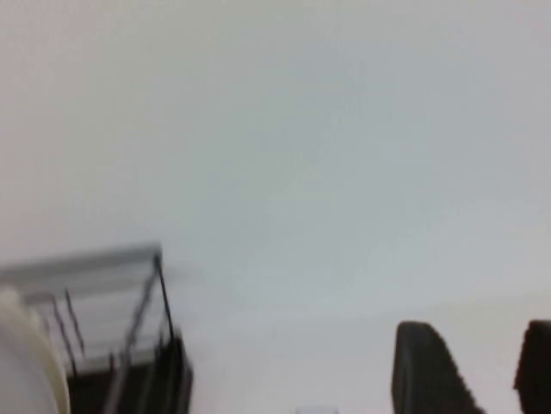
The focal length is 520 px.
Estimate the distance between the camera and the point at 149,186.
a: 51.4 centimetres
b: 23.7 centimetres
c: 111.4 centimetres
d: 11.0 centimetres
=> a
the depth at the point at 39,36?
a: 72.4 centimetres
b: 115.3 centimetres
c: 28.6 centimetres
d: 45.5 centimetres
=> d
How far does the camera sit from the point at 436,175?
a: 237.5 centimetres
b: 52.6 centimetres
c: 111.8 centimetres
=> b
Work out how far the point at 453,380 is from the camera's viewpoint.
a: 8.9 centimetres
b: 4.4 centimetres
=> a
